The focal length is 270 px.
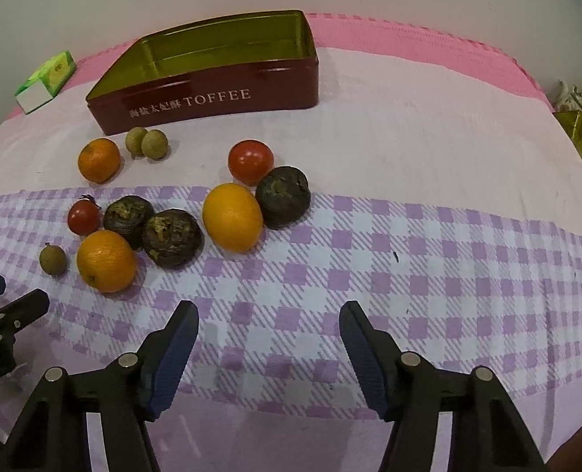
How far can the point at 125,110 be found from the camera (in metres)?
0.210

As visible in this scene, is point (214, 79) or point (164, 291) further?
point (214, 79)

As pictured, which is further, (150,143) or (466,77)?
(466,77)

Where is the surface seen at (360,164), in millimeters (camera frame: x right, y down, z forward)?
(53, -54, 200)

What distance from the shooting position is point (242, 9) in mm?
364

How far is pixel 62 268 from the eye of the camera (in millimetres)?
159

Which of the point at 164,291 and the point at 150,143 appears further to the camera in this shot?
the point at 150,143

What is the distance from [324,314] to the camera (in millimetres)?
150

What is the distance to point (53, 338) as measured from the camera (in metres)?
0.139

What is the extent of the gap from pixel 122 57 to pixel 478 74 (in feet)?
1.629

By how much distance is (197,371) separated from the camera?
0.445 ft

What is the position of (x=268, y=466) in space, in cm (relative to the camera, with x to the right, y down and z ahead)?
(-0.9, 12.6, 11.0)

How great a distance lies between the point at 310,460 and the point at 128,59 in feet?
1.447

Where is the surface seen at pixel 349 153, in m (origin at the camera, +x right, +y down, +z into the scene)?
(0.046, -0.064, 0.205)

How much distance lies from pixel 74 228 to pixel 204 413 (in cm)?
16.5

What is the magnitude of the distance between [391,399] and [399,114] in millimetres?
242

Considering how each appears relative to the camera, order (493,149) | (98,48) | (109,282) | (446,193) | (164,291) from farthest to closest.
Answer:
(98,48), (493,149), (446,193), (164,291), (109,282)

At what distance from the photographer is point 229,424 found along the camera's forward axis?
0.122 metres

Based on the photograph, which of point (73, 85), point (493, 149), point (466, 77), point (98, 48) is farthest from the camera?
point (98, 48)

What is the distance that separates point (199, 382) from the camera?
13.3 centimetres

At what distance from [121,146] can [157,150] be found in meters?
0.065

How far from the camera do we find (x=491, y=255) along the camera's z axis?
16.2 cm

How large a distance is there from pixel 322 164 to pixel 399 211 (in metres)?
0.066
